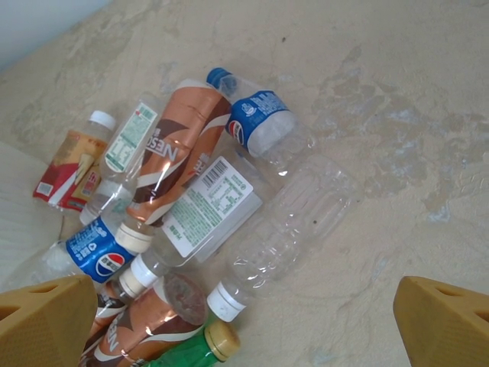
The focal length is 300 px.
(1) To make the green-printed label at pixel 119,154 bump the green bottle at pixel 211,347 by a sideways shove, should the shove go leftward or rightward, as the camera sees it? Return JSON.
Solution: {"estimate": "rightward"}
(2) If arms enter from the left and right edges of the photo and the nearer arm always does the grasp, should the right arm take the blue label at pixel 94,248? Return JSON.
Solution: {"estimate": "no"}
(3) If the green bottle at pixel 211,347 were in the middle of the frame, which direction, left or right, would the camera turn to put the blue label at pixel 94,248 there instead? Return JSON.
Solution: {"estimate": "left"}
(4) Would the green-printed label at pixel 119,154 have a smaller row number than the green bottle at pixel 211,347 in an image array where row 0 is the top? Return JSON.
Solution: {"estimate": "yes"}
(5) If the image were displayed upside down on a monitor, which of the blue label at pixel 94,248 or the green bottle at pixel 211,347 would a viewer see further down the screen? Return JSON.
Solution: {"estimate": "the blue label"}
